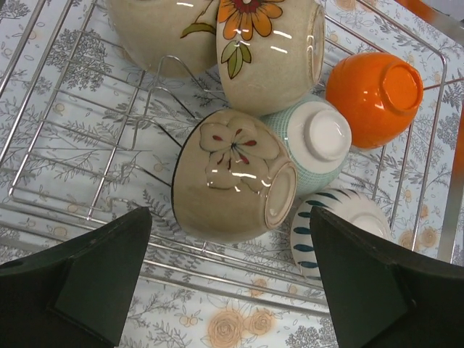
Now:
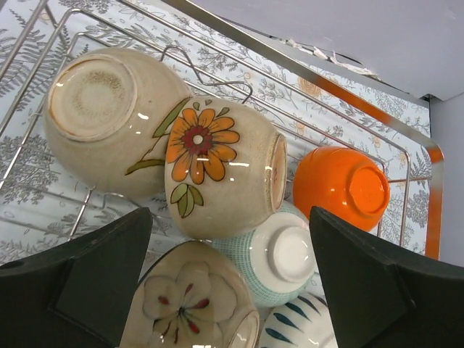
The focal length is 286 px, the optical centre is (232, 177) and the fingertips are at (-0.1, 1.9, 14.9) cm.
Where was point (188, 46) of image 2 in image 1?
out of view
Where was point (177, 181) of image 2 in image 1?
[228, 39]
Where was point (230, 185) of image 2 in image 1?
[276, 40]
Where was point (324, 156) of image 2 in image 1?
[357, 60]
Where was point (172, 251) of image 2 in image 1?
[222, 110]
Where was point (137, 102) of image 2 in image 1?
out of view
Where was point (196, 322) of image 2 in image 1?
[246, 155]
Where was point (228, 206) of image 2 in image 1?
[273, 63]
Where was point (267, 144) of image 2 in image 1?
[309, 8]
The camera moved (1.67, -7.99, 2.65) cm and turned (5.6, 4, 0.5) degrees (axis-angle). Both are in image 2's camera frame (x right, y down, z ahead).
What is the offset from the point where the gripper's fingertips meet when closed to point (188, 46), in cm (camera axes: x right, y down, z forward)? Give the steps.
Match in image 1: out of view, so can't triangulate
Depth by eye ≈ 33.2 cm
Right of the camera ≈ -5.1 cm
Down from the camera ≈ -15.4 cm
From the fingertips = (right, down, depth) - fingertips = (-5.1, -15.4, 33.2) - (-0.1, 1.9, 14.9) = (-5.0, -17.3, 18.3) cm
Would the fingertips close on that exact spot? no
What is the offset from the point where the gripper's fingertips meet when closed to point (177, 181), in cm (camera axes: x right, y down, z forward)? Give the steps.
Match in image 1: (228, 39)
Lens distortion: small
Corrected for the turn = (228, 39) rotated by (-5.6, -4, -0.5) degrees = (207, 72)
Parallax in y = 72 - 181 = -109 px
Pixels from centre = 72 - 177 = -105 px
Depth = (focal length × move down - pixels from centre × move ahead) / parallax = (286 × (-7.99) - (-105) × 2.65) / (-109) = (-2285.14 - (-278.25)) / (-109) = -2006.89 / (-109) = 18.4 cm
Right of the camera = (x - centre x) × depth / focal length = (177 - 232) × 18.4 / 286 = -3.5 cm
Down from the camera = (y - centre y) × depth / focal length = (181 - 177) × 18.4 / 286 = 0.3 cm
From the fingertips = (right, down, depth) - fingertips = (-3.5, 0.3, 18.4) - (-0.1, 1.9, 14.9) = (-3.4, -1.6, 3.5) cm
Would the fingertips close on that exact spot? no
